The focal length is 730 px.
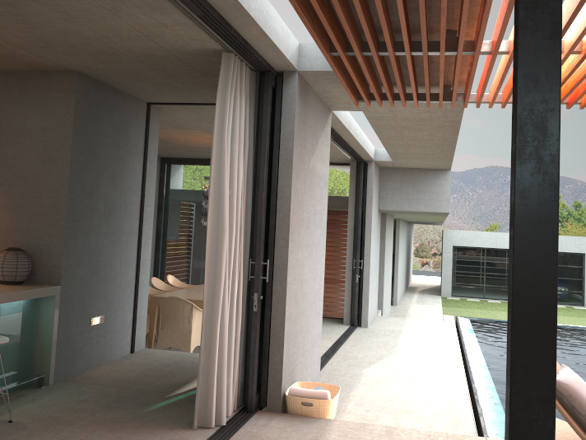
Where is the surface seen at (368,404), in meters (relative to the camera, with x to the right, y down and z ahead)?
(0.82, 2.00, 8.21)

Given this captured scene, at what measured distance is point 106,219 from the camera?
7658mm

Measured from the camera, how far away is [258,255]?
626 cm

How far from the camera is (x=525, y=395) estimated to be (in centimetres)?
216

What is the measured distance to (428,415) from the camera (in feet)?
25.9

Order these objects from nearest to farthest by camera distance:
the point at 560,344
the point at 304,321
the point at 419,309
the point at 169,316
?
the point at 304,321, the point at 169,316, the point at 560,344, the point at 419,309

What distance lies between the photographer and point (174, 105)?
8.70 meters

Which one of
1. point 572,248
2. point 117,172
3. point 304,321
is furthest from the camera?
point 572,248

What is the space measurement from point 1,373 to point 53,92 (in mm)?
2619

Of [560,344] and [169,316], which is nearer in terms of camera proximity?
[169,316]

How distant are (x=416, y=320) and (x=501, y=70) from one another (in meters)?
11.4

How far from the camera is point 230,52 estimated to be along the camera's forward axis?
572cm

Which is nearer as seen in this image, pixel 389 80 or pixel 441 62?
pixel 441 62

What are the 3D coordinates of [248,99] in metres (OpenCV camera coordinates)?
(-0.39, -1.05, 6.27)

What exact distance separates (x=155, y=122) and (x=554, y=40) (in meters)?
7.13

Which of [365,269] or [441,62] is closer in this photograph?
[441,62]

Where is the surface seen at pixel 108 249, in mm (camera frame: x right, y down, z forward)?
(-1978, 313, 7745)

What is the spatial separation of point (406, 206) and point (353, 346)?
4.59 meters

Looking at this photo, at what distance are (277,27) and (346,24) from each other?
146 centimetres

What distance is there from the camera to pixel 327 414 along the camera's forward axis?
20.9ft

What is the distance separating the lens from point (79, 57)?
622cm

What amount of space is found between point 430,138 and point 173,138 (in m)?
4.39

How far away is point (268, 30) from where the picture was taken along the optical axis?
5242 millimetres
